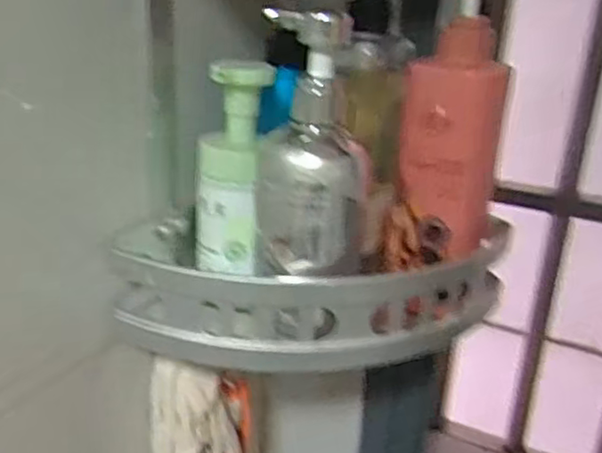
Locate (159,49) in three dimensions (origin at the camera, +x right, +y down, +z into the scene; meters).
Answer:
(-0.097, -0.121, 0.458)

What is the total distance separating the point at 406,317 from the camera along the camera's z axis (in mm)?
427

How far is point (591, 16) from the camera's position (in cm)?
68.5

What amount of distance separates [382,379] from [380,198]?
0.705ft

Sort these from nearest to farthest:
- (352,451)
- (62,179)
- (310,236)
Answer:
(310,236) < (62,179) < (352,451)

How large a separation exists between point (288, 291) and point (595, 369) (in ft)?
1.83

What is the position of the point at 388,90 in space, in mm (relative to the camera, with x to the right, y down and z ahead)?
(60, -92, 455)

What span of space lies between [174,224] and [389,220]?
15.4 centimetres

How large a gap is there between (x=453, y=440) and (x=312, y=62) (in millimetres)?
715

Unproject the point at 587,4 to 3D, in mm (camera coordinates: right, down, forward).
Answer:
(294, -227, 691)

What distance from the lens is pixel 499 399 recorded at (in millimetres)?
913

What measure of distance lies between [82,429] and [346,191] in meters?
0.26

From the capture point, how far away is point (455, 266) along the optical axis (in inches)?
17.32

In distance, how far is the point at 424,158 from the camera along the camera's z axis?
0.45 meters

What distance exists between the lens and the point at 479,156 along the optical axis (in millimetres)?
440

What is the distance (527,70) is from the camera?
77.5 centimetres

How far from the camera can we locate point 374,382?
0.62m

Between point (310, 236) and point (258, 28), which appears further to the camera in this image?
point (258, 28)

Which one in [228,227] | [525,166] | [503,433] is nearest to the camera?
[228,227]

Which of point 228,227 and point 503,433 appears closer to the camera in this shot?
point 228,227

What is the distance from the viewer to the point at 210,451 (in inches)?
20.41

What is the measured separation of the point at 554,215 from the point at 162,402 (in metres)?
0.51

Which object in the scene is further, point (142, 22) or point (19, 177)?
point (19, 177)
